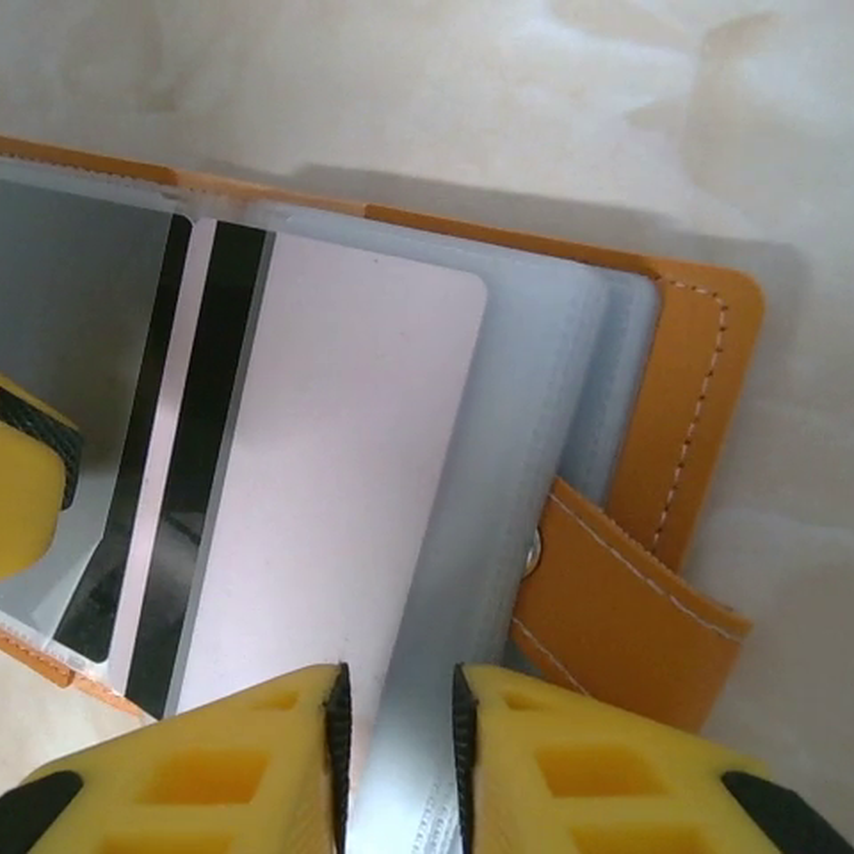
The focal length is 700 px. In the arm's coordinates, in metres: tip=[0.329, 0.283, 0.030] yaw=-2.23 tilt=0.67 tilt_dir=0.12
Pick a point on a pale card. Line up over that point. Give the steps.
Pale card: at (330, 463)
Where the gripper would land: (422, 686)
Offset right in the image ≈ -0.014 m
Offset up in the image ≈ 0.031 m
Image right, in the arm's axes = (cos(yaw), sin(yaw)) = (cos(-2.23), sin(-2.23)) = (-0.612, -0.790)
Image up, in the arm's axes = (-sin(yaw), cos(yaw)) = (0.790, -0.612)
Move = offset right × image right + offset up × image up = -0.014 × (-0.612, -0.790) + 0.031 × (0.790, -0.612) = (0.033, -0.008) m
Goal = tip + move = (0.329, 0.283) + (0.033, -0.008) = (0.362, 0.275) m
Distance to move = √(0.033² + (-0.008)²) = 0.034 m
Already lined up (within 0.02 m)? 0.034 ≥ 0.02, so no
